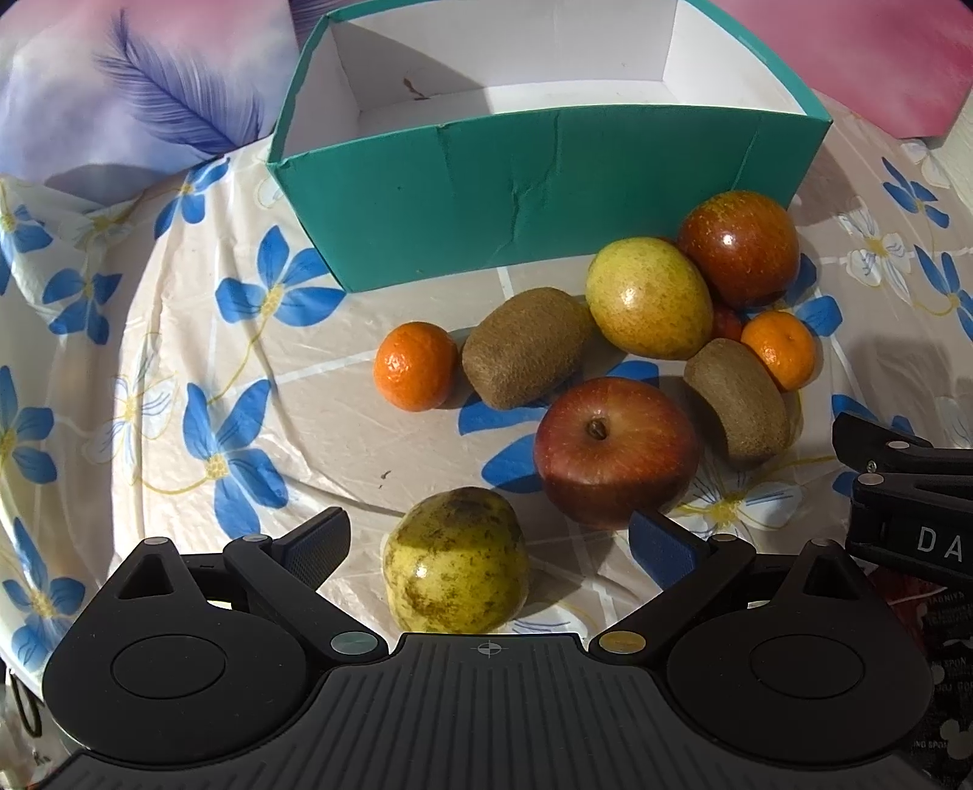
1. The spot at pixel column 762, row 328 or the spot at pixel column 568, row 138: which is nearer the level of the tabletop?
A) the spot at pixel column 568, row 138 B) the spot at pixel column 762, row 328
B)
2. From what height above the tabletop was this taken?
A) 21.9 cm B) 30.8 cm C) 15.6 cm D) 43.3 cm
A)
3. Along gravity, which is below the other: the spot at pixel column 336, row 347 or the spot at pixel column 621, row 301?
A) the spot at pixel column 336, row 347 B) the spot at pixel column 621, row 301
A)
